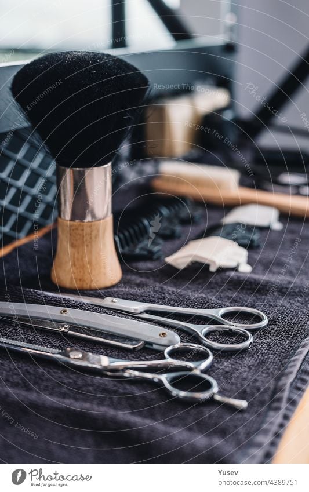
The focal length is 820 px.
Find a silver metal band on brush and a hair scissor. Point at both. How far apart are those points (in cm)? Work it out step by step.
Silver metal band on brush: pixel (84, 193), depth ≈ 53.8 cm
Hair scissor: pixel (182, 325), depth ≈ 50.5 cm
Difference across the image ≈ 10.5 cm
Depth difference = 53.8 - 50.5 = 3.3 cm
Total distance = √(difference across the image² + depth difference²) = √(10.5² + 3.3²) = 11.0 cm
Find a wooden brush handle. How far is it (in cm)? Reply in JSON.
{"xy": [86, 255], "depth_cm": 55.0}
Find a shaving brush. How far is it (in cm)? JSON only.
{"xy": [83, 152], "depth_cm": 52.6}
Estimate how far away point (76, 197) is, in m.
0.541
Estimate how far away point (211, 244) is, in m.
0.606
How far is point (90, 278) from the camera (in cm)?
55.5
